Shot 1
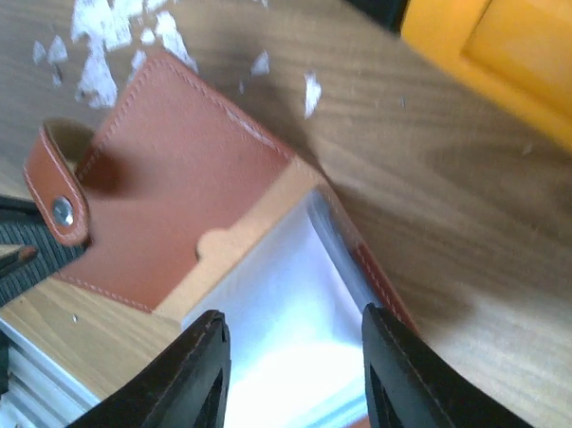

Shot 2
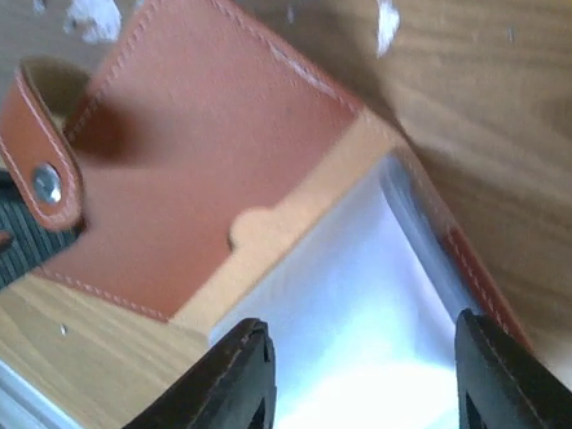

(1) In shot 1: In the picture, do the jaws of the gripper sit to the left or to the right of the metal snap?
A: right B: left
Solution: A
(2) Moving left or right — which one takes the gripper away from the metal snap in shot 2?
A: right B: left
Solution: A
